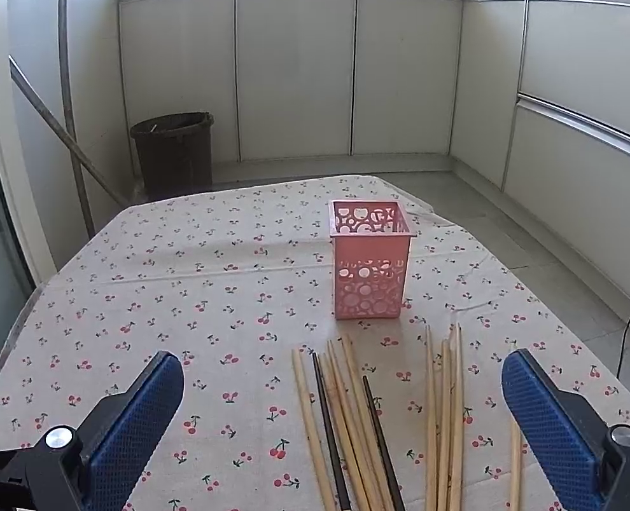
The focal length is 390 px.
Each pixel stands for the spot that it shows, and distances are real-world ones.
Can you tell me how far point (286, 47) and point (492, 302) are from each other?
1101 millimetres

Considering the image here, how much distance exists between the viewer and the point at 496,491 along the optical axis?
22.3 cm

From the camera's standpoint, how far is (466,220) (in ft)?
3.822

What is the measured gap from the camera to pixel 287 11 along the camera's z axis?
110.1cm

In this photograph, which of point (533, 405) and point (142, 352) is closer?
point (533, 405)

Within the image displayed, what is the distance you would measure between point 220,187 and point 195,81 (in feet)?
1.300

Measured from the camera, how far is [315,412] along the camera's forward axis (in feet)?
0.988

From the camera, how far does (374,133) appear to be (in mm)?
1385

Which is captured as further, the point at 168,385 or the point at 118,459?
the point at 168,385

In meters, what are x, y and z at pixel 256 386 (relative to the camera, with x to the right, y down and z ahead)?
(-0.052, 0.113, 0.323)

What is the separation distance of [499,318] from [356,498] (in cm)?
25.2

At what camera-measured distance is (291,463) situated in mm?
259

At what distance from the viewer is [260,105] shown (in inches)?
49.64

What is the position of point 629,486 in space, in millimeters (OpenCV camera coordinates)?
(55, 42, 44)

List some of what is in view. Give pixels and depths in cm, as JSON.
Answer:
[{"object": "table", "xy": [104, 290], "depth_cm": 44.0}]

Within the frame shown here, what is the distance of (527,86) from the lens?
0.918 m

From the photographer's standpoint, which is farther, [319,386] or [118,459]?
[319,386]

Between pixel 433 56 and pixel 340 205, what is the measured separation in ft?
3.767
